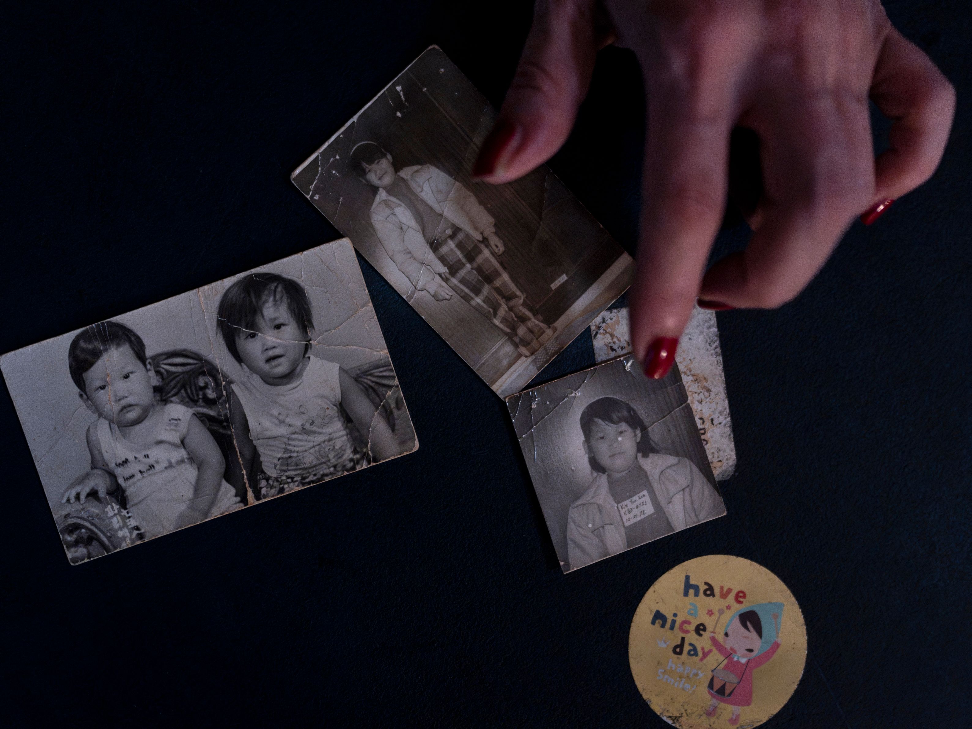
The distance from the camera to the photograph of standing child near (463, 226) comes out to 20.7 centimetres.
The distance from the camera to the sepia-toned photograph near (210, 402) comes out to 20.6 centimetres.
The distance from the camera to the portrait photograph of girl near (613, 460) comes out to 21.3 centimetres.
